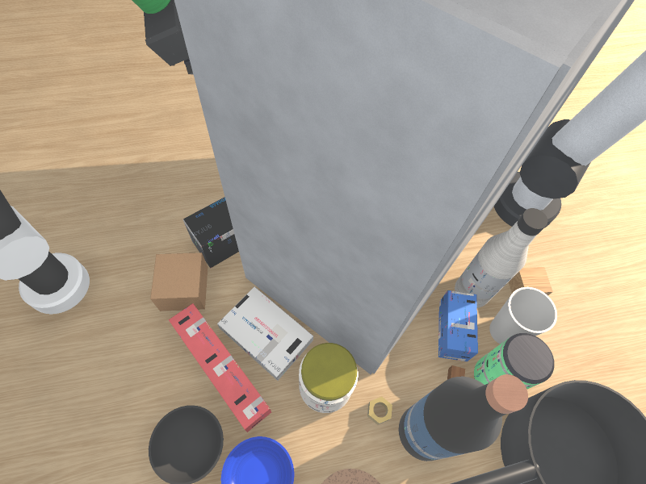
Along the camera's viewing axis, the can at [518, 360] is 580 mm out.
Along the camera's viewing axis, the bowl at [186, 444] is 623 mm out.
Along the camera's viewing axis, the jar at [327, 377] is 579 mm out.
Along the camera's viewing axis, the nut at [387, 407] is 647 mm out.
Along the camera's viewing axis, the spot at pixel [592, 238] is 818 mm out.
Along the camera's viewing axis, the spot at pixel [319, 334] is 708 mm out.
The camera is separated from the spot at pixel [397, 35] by 225 mm.
